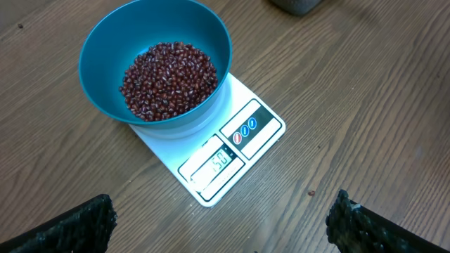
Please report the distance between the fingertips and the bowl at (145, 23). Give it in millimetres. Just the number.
282
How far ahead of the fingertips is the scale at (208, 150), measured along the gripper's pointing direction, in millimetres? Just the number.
179
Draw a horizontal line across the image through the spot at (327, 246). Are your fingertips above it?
yes
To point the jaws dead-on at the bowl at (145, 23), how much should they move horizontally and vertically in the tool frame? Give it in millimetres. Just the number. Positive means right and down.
[-105, -63]
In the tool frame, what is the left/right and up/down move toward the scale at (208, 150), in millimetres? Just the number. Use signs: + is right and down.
[-22, 84]
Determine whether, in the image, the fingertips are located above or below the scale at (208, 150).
below
